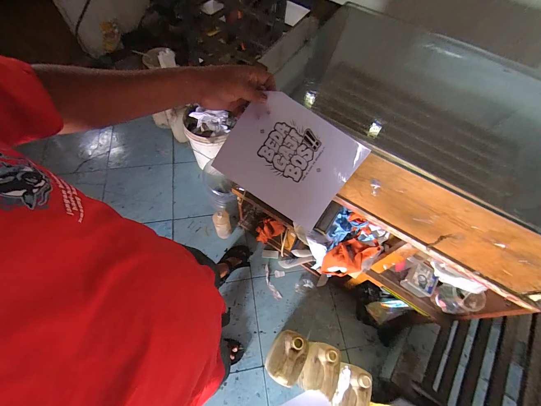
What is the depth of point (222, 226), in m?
1.343
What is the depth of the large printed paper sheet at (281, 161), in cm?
41.2
